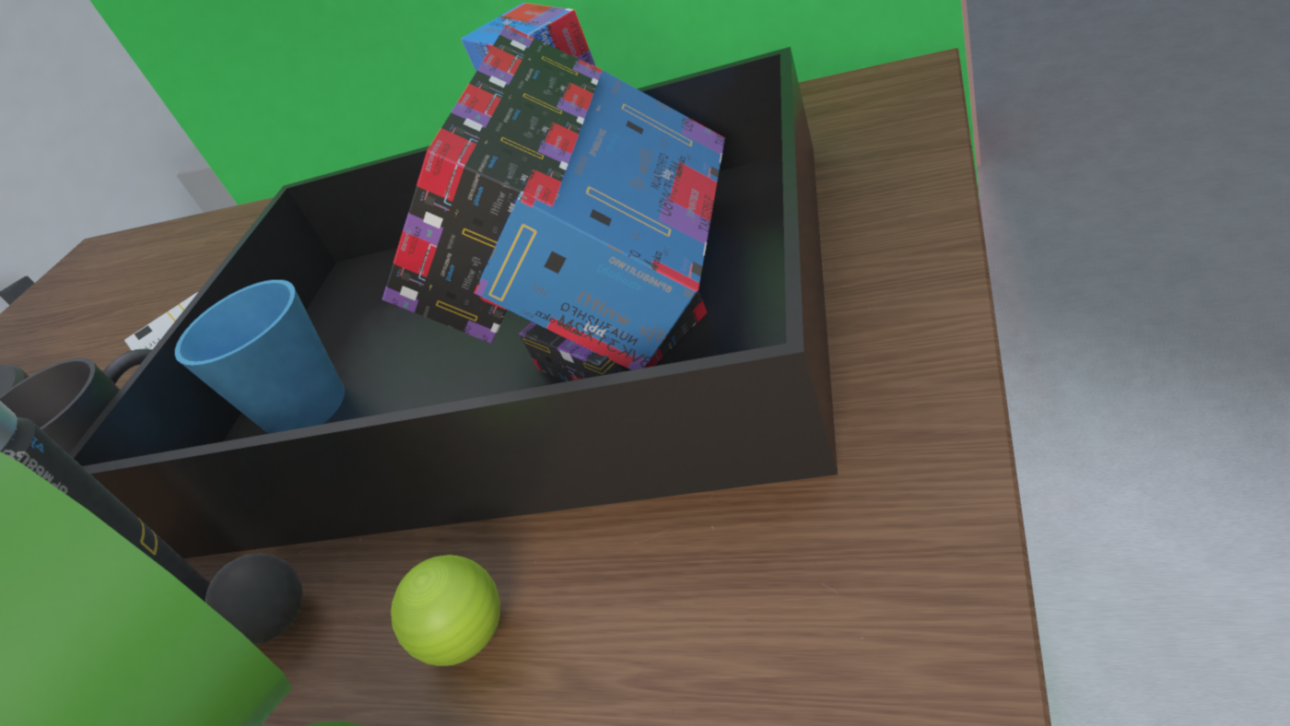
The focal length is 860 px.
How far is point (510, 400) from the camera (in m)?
0.38
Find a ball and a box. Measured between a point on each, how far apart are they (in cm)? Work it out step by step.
Ball: pixel (257, 596), depth ≈ 39.8 cm
Box: pixel (487, 176), depth ≈ 40.3 cm
Difference across the image ≈ 22.1 cm
Depth difference = 40.3 - 39.8 = 0.5 cm
Straight-line distance = sqrt(difference across the image^2 + depth difference^2) = sqrt(22.1^2 + 0.5^2) = 22.1 cm
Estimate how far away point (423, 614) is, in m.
0.35
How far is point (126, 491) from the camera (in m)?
0.45
